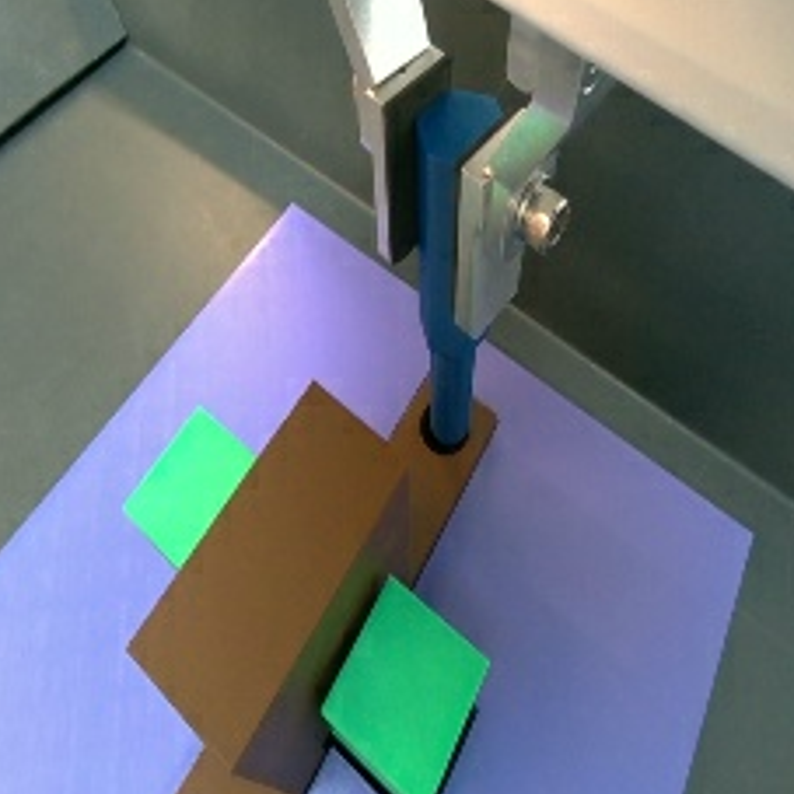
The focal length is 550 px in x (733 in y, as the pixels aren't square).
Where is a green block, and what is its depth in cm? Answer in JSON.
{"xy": [403, 701], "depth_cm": 13.0}
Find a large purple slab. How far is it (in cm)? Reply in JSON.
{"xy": [599, 589], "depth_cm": 19.6}
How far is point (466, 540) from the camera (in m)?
0.20
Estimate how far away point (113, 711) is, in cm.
17.8
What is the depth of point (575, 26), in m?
0.07
